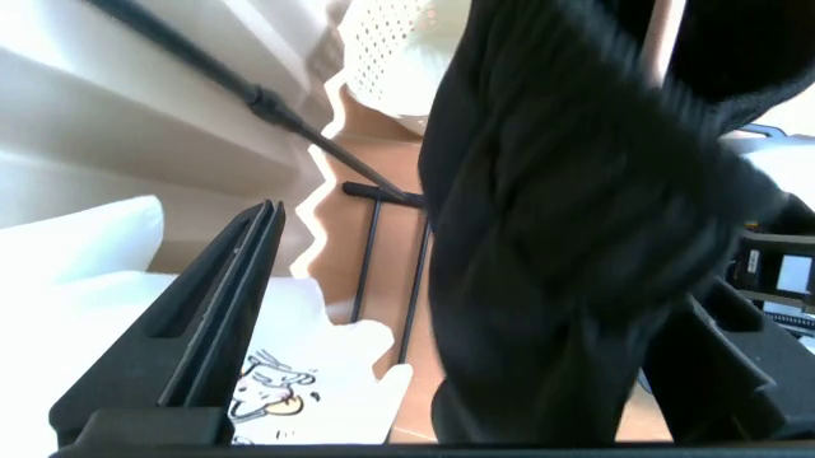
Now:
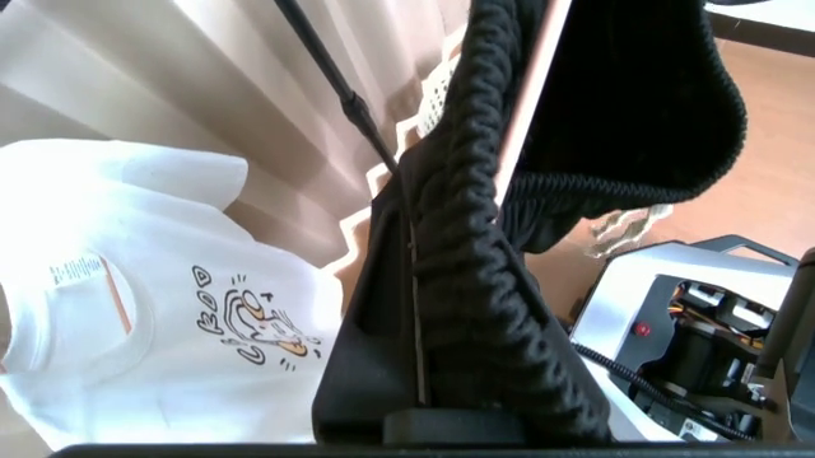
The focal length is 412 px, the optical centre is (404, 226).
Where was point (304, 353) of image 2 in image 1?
[299, 408]
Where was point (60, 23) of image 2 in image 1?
out of view
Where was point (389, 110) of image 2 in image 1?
[311, 70]
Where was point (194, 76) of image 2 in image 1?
[45, 113]
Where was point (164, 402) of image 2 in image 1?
out of view
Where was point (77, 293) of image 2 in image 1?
out of view
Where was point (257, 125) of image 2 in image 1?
[159, 144]
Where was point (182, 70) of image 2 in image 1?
[23, 109]
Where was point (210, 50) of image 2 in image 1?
[50, 73]
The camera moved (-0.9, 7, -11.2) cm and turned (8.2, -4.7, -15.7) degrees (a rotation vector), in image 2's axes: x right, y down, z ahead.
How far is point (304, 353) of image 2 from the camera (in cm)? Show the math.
Match in image 1: (299, 408)
Lens distortion: small
Corrected for the turn = (299, 408) rotated by (-8.2, 4.7, 15.7) degrees = (272, 444)
Shift in y = 444 − 353 = 91 px
Pixels from centre = 444 − 226 = 218 px
Depth = (focal length × move down − pixels from centre × move ahead) ÷ shift = (412 × 7 − 218 × (-11.2)) ÷ 91 = (2884 − (-2441.6)) ÷ 91 = 5325.6 ÷ 91 = 58.5 cm
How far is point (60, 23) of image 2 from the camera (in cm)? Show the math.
Match in image 1: out of view, so can't triangulate
Depth ≈ 48.3 cm
